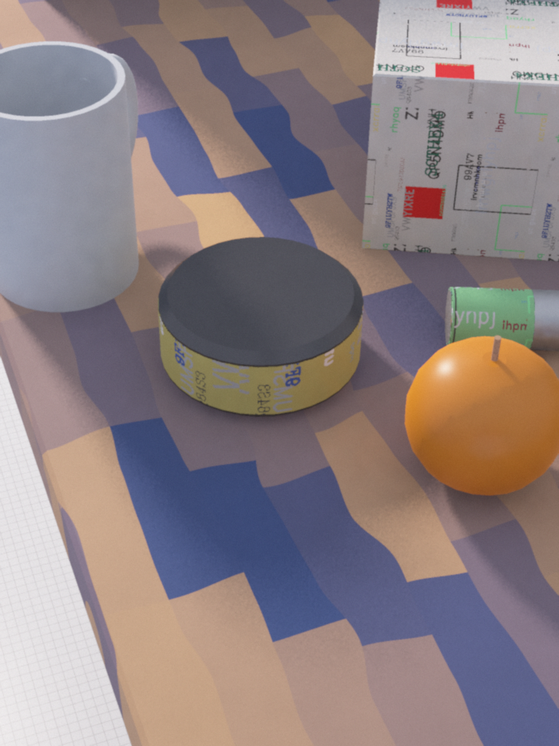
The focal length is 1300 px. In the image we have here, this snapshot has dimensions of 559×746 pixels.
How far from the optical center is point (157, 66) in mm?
753

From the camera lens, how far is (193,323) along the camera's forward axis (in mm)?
519

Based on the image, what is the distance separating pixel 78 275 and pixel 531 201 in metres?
0.21

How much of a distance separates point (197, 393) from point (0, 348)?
0.11 m

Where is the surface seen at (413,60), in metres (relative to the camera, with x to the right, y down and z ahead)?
(0.058, -0.136, 0.568)

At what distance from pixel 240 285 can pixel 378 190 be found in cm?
9.7

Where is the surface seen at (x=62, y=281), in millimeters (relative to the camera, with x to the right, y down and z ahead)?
(-95, -40, 569)

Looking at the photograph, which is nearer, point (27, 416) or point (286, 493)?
point (286, 493)

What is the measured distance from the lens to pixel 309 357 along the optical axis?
51.0cm

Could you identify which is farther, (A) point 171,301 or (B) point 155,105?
(B) point 155,105

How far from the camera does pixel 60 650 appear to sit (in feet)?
4.83

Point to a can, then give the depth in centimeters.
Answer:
(260,326), 51.8 centimeters

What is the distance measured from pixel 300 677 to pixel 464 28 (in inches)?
12.30

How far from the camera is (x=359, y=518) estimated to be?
1.601 feet

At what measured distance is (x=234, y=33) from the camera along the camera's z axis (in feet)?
2.58

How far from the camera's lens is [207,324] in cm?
51.8

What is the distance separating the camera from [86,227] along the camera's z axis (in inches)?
21.86

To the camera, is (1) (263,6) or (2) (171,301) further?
(1) (263,6)
